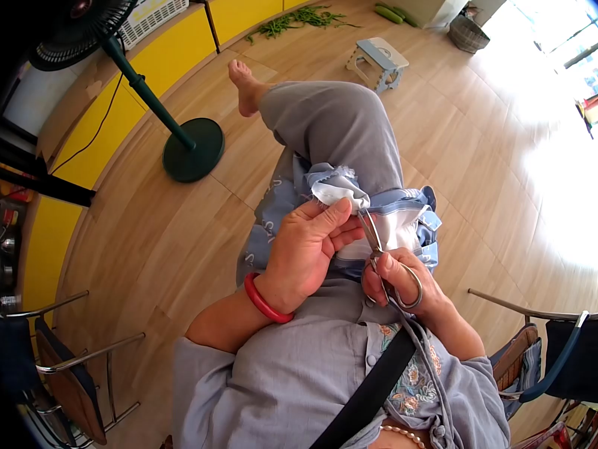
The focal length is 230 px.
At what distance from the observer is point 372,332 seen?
222mm

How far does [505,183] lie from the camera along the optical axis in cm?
92.3

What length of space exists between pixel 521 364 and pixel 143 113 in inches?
75.80

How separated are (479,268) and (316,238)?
1.107 metres

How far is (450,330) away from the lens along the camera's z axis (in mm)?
231

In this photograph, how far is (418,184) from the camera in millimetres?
920

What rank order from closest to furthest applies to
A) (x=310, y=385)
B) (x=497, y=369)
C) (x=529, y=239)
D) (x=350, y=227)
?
1. (x=310, y=385)
2. (x=350, y=227)
3. (x=497, y=369)
4. (x=529, y=239)

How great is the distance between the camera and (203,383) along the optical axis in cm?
19.5

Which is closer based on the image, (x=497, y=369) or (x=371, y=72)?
(x=497, y=369)

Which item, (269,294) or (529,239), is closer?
(269,294)

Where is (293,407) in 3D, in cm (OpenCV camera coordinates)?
(-1.0, 16.1, 15.6)

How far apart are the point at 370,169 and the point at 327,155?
0.066 m

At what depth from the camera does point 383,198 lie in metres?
0.314

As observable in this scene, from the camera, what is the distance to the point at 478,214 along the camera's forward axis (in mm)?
902

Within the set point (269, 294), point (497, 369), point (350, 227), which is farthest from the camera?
point (497, 369)

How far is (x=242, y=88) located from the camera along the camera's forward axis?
54.1cm

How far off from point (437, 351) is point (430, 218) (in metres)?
0.222

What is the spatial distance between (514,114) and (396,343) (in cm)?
198.6

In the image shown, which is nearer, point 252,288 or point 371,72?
point 252,288

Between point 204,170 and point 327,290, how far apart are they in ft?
2.592

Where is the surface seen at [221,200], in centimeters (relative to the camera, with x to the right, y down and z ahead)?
(-31.0, -9.8, 87.9)

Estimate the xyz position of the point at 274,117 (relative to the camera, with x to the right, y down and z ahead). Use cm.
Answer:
(-4.7, -18.8, 37.0)

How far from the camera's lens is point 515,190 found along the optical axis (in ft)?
3.004
